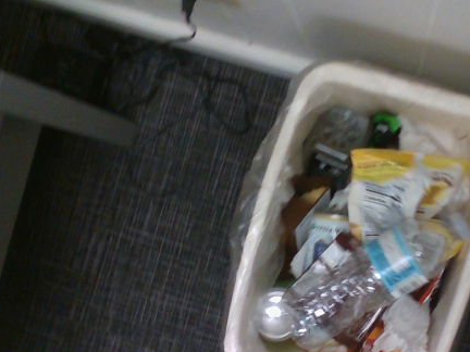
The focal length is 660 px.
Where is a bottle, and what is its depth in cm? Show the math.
Pixel: (395, 264)
Edge pixels: (294, 323), (442, 235)
Apparent size = sqrt((442 - 294)**2 + (323 - 235)**2) = 172 px
True size ~ 18.0 cm
Distance = focal length * true size / apparent size = 660 * 18.0 / 172 = 69.1 cm
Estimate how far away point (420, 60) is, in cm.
74.9
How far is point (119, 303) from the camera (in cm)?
106.1
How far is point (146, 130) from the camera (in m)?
1.053
